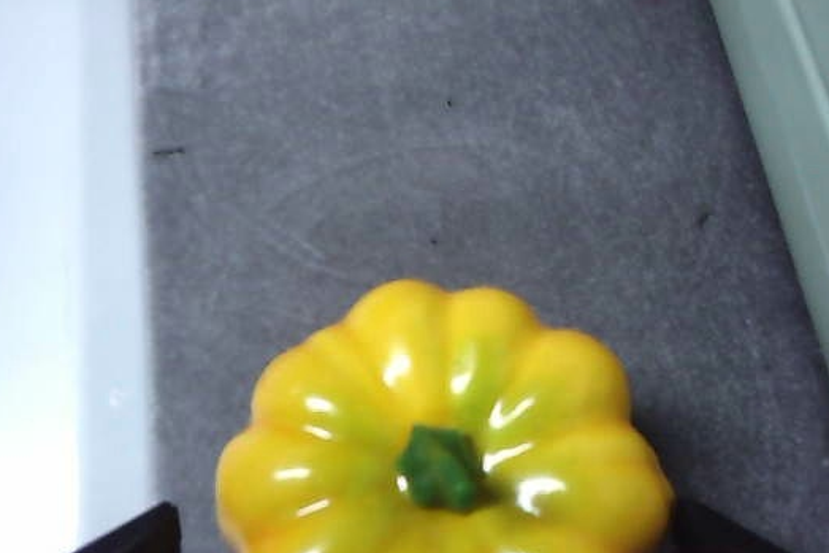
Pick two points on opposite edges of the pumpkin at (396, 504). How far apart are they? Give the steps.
Physical size: about 7.4 cm
Endpoints: (218, 499), (668, 512)
Size in pixels = sqrt((668 - 218)^2 + (512 - 499)^2) = 450 px
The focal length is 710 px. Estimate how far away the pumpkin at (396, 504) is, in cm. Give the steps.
Depth = focal length * physical size / size in pixels = 710 * 7.4 / 450 = 11.7 cm
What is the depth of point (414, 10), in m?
0.209
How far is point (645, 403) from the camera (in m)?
0.170
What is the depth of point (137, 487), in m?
0.172
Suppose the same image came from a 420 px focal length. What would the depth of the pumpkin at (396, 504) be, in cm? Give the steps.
Depth = focal length * physical size / size in pixels = 420 * 7.4 / 450 = 6.9 cm
